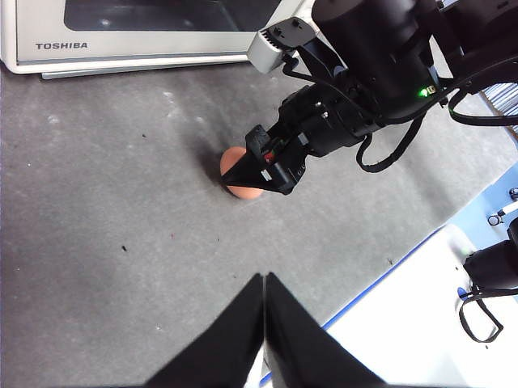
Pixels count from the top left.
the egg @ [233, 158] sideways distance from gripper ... 3.3 centimeters to the left.
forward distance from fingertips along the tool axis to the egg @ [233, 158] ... 25.8 centimeters.
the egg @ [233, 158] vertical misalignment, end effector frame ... 2.5 centimeters down.
